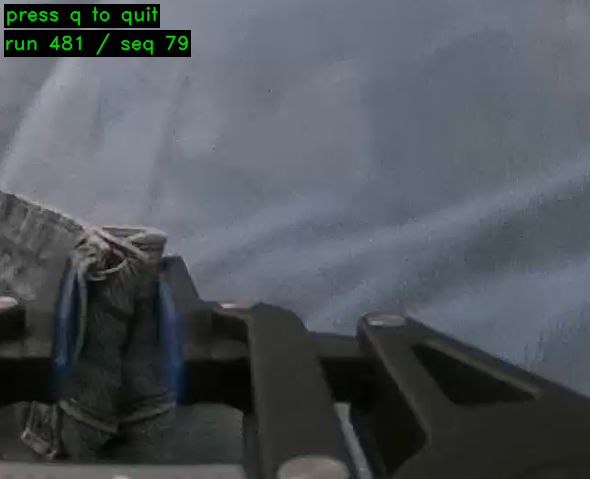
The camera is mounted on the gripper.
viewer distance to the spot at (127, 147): 27.8 cm
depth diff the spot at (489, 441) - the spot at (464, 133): -16.1 cm
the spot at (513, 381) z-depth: 8.3 cm
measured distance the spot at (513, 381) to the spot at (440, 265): 11.2 cm
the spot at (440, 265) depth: 19.4 cm
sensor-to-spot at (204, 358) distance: 9.7 cm
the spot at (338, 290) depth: 19.3 cm
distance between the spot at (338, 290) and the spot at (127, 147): 12.9 cm
